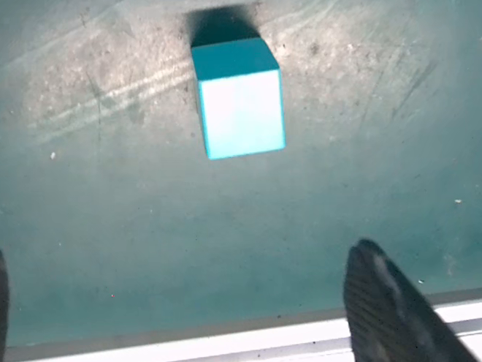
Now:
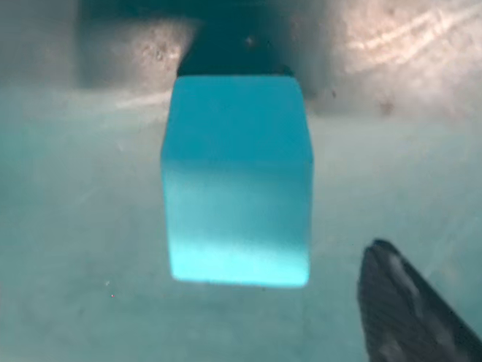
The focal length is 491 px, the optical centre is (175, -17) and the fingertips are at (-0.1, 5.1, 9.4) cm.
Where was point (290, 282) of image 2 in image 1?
[276, 147]
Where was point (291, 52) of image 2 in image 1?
[256, 23]
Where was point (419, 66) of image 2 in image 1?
[328, 21]
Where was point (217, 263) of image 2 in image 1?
[234, 144]
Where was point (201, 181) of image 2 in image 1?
[218, 101]
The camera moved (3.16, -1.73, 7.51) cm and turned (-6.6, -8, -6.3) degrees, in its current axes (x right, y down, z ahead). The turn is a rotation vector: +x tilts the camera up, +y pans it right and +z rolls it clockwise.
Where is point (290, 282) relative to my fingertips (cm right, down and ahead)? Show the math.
Same point in image 1: (276, 147)
Lens distortion: small
Without the rotation = (276, 147) rotated by (6.6, 8, 6.3) degrees = (329, 105)
Disparity in y = 105 − 282 = -177 px
Pixels from centre = 105 − (-17) = 122 px
Depth = (focal length × move down − pixels from centre × move ahead) / disparity = (491 × (-1.73) − 122 × 7.51) / (-177) = (-849.43 − 916.22) / (-177) = -1765.65 / (-177) = 10.0 cm
Right of the camera ≈ 2.3 cm
Down from the camera ≈ 5.6 cm
Offset = (right, down, depth) − fingertips = (2.3, 5.6, 10.0) − (-0.1, 5.1, 9.4) = (2.4, 0.5, 0.6) cm
Between the fingers? maybe
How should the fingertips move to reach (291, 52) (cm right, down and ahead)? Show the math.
Same point in image 1: (256, 23)
Lens distortion: small
Without the rotation = (256, 23) rotated by (6.6, 8, 6.3) degrees = (326, -20)
Disparity in y = -20 − 52 = -72 px
Pixels from centre = -20 − (-17) = -3 px
Depth = (focal length × move down − pixels from centre × move ahead) / disparity = (491 × (-1.73) − (-3) × 7.51) / (-72) = (-849.43 − (-22.53)) / (-72) = -826.9 / (-72) = 11.5 cm
Right of the camera = (x − centre x) × depth / focal length = (291 − 175) × 11.5 / 491 = 2.7 cm
Down from the camera = (y − centre y) × depth / focal length = (52 − (-17)) × 11.5 / 491 = 1.6 cm
Offset = (right, down, depth) − fingertips = (2.7, 1.6, 11.5) − (-0.1, 5.1, 9.4) = (2.8, -3.5, 2.1) cm
Between the fingers? no
